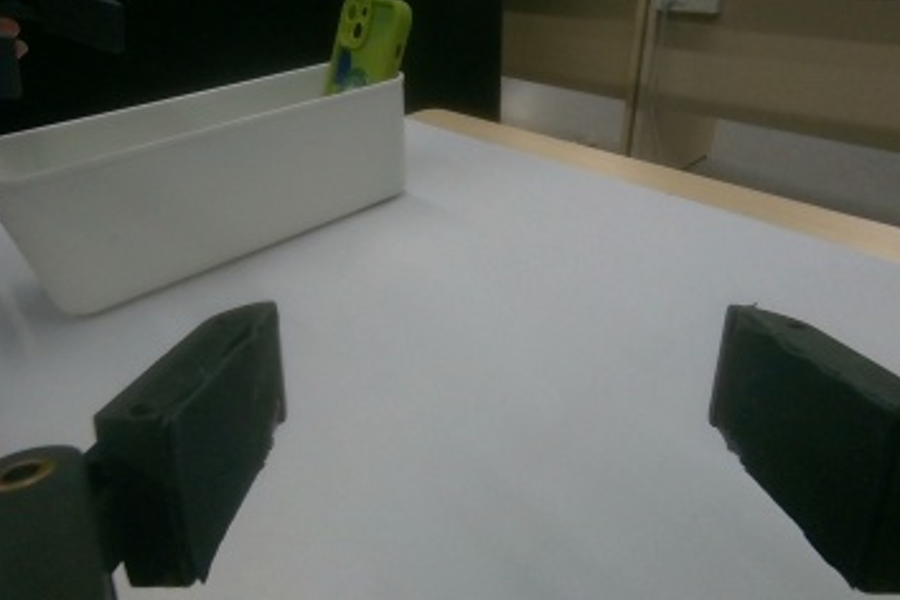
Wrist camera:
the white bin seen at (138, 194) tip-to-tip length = 257 mm.
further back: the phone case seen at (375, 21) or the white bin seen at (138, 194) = The phone case.
